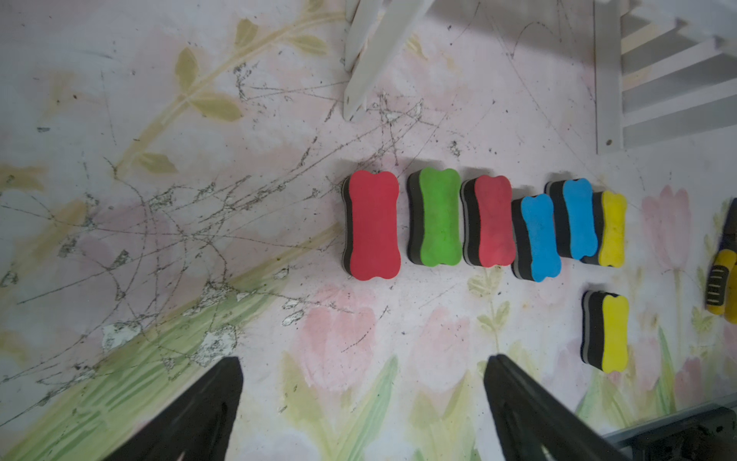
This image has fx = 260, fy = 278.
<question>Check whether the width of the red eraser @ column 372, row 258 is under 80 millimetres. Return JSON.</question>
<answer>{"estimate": true}</answer>
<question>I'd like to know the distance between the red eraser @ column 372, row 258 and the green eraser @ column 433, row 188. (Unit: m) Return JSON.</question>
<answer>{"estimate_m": 0.069}</answer>
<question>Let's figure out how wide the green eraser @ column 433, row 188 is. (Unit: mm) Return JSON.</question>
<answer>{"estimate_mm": 37}</answer>
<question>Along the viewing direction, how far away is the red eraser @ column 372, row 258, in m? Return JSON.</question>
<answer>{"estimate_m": 0.180}</answer>
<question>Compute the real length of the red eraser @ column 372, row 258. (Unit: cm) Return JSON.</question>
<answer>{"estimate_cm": 6.8}</answer>
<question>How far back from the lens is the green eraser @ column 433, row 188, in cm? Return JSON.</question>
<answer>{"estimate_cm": 19.7}</answer>
